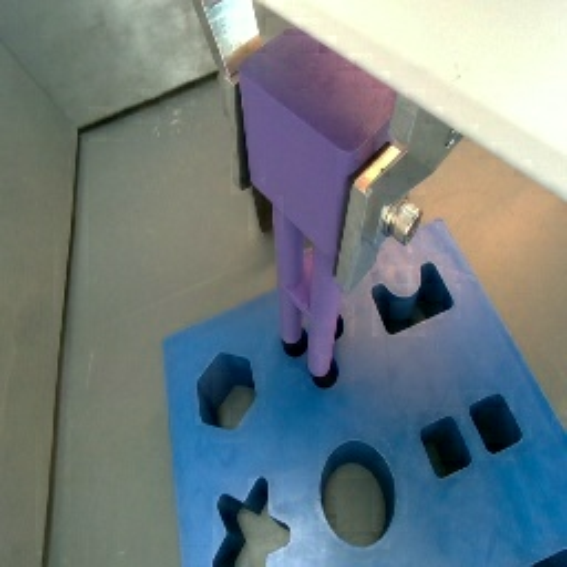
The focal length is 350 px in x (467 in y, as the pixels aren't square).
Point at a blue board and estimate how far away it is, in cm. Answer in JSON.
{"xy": [435, 395], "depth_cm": 21.7}
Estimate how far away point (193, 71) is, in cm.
47.1
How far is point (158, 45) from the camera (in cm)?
46.2
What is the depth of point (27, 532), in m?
0.252
